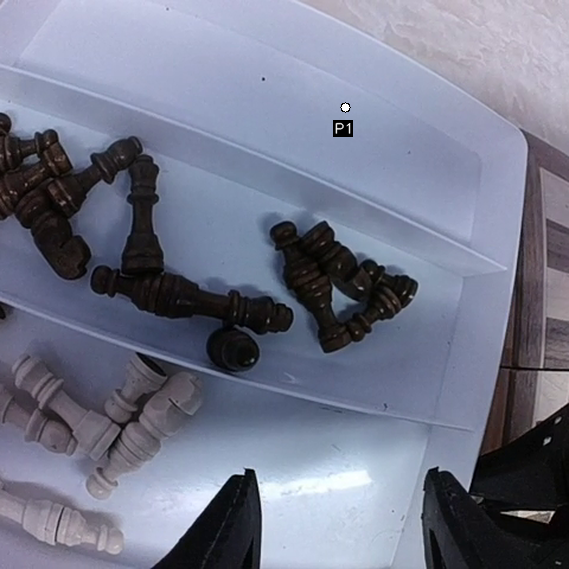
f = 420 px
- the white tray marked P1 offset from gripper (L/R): Right: 0.4 cm.
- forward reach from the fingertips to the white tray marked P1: 16.2 cm.
